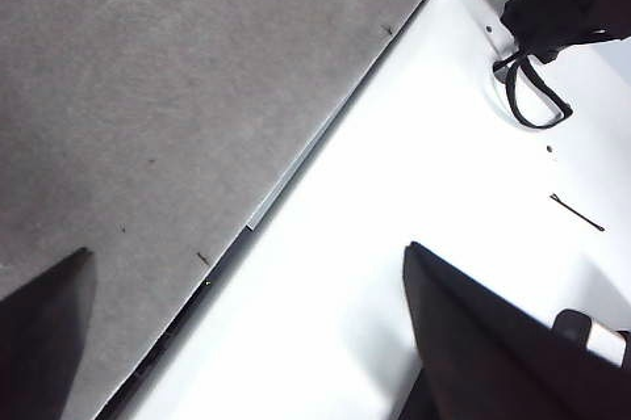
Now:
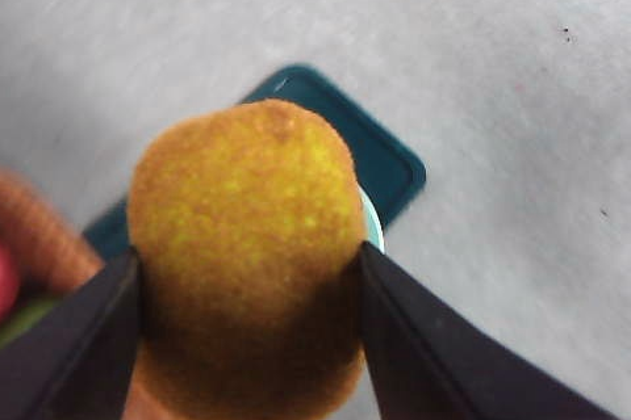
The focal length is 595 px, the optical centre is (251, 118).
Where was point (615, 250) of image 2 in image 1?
out of view
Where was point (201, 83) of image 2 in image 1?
out of view
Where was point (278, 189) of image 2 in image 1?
out of view
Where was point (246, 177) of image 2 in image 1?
out of view
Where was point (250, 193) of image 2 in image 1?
out of view
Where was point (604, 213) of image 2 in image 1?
out of view
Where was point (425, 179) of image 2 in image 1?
out of view
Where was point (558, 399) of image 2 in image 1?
on the gripper
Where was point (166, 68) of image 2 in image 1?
out of view
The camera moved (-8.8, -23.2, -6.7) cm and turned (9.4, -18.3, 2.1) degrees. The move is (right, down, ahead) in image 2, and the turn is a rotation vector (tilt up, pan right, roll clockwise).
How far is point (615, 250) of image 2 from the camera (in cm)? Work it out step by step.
In image 1: out of view, so can't triangulate
Estimated depth ≈ 51.4 cm
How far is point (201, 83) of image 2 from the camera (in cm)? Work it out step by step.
In image 1: out of view, so can't triangulate
Estimated depth ≈ 53.5 cm
